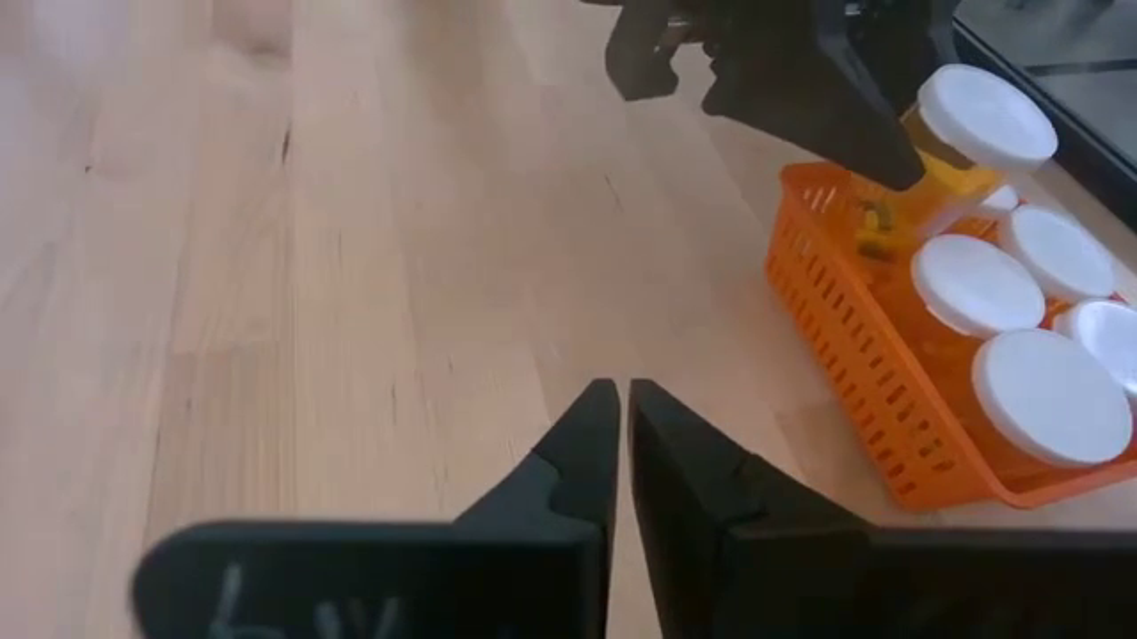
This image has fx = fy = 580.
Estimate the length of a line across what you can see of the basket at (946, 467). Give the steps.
Real span: about 14.2 cm
Edges: (771, 242), (1047, 501)
Span in the image = sqrt((1047 - 771)^2 + (501 - 242)^2) = 378 px
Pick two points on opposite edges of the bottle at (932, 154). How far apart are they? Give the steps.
Real span: about 4.2 cm
Edges: (904, 114), (971, 210)
Span in the image = sqrt((971 - 904)^2 + (210 - 114)^2) = 117 px
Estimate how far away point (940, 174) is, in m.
0.201
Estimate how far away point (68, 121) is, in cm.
28.5
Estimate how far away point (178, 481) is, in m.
0.195
